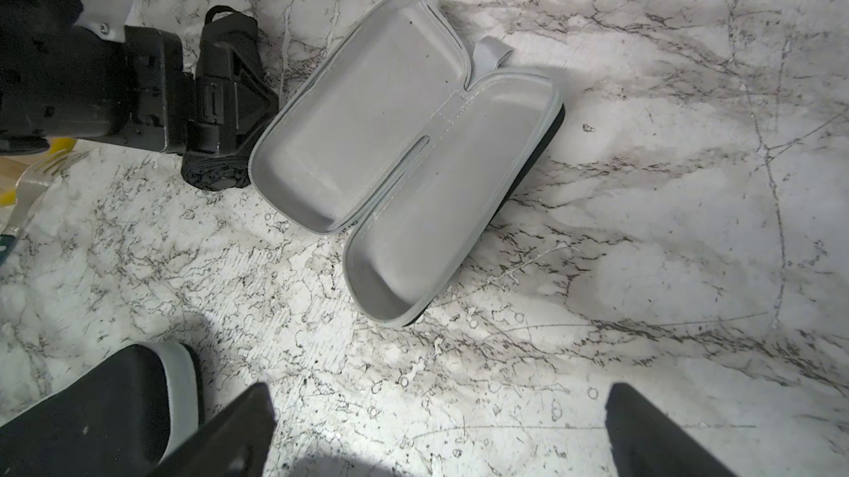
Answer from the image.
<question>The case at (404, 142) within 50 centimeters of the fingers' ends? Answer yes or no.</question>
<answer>yes</answer>
